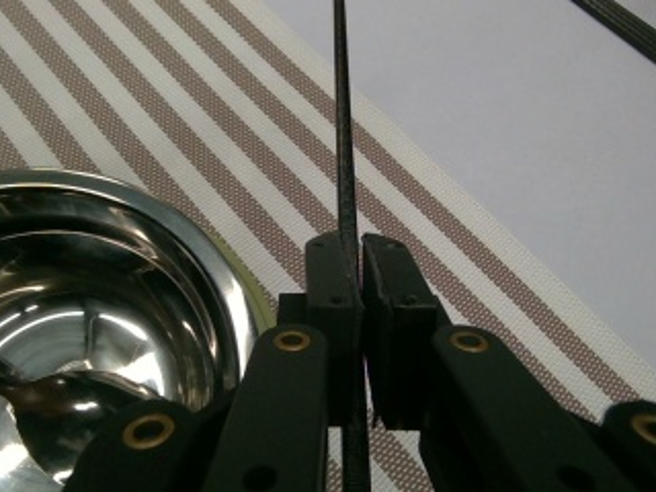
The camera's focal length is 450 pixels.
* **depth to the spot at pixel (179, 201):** 195 mm.
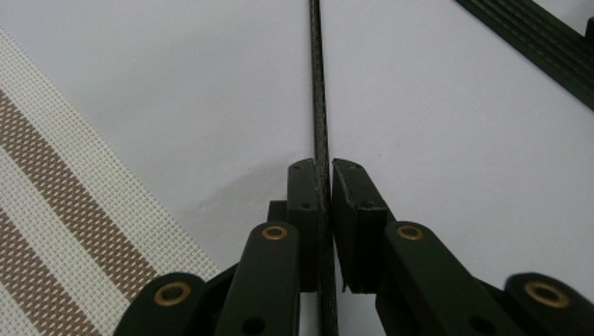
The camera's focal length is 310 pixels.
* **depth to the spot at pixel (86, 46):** 123 mm.
